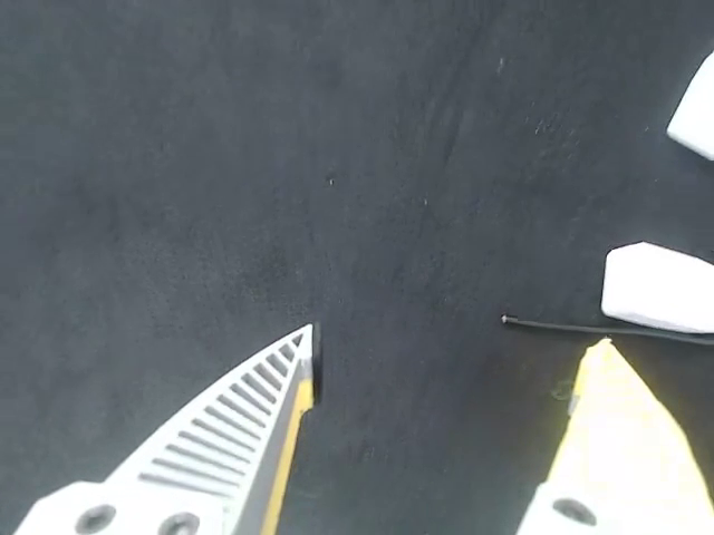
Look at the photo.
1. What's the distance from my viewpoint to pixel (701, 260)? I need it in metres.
about 0.225 metres
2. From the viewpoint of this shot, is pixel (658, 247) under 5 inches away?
no
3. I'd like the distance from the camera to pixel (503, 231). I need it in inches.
about 9.3 inches
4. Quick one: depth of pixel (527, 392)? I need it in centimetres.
about 22.8 centimetres
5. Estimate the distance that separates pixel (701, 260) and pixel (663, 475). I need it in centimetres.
about 17.9 centimetres
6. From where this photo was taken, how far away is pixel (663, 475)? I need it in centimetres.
about 8.3 centimetres
